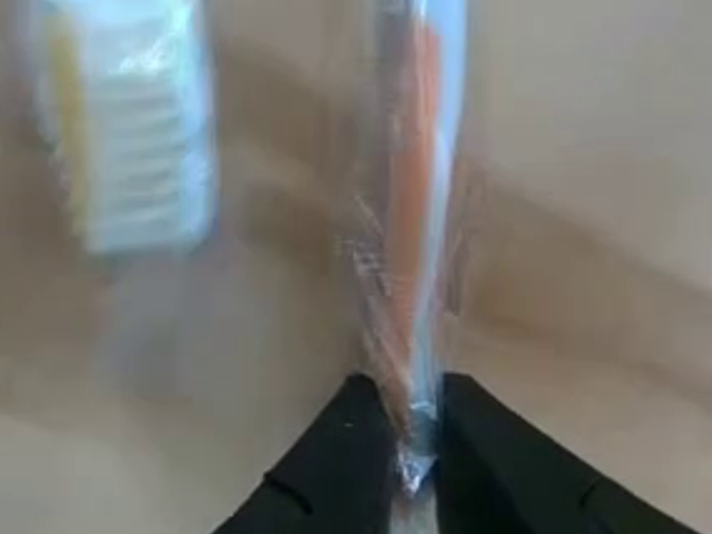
<question>Okay, pixel (181, 407) versus pixel (374, 465): which one's closer to the camera?</question>
<answer>pixel (374, 465)</answer>
<question>How far from the camera would you say pixel (510, 480) is (centimetres)? No need to be exact.</question>
<answer>8</answer>
<question>Find the distance between pixel (620, 3) and the camera. Answer in centimetres. No need to be exact.</question>
<answer>10</answer>
<question>What's the camera's distance to pixel (570, 254) (centimetres)? No need to be exact.</question>
<answer>11</answer>
<question>Distance between pixel (620, 3) and pixel (374, 465) please
Answer in centimetres. No need to be exact.</question>
<answer>7</answer>
<question>Along the viewing direction, how far away is pixel (214, 186) (centimetres)? No need to be exact.</question>
<answer>10</answer>
<question>what depth is pixel (510, 149) at
Answer in centimetres. No need to be exact.</question>
<answer>11</answer>
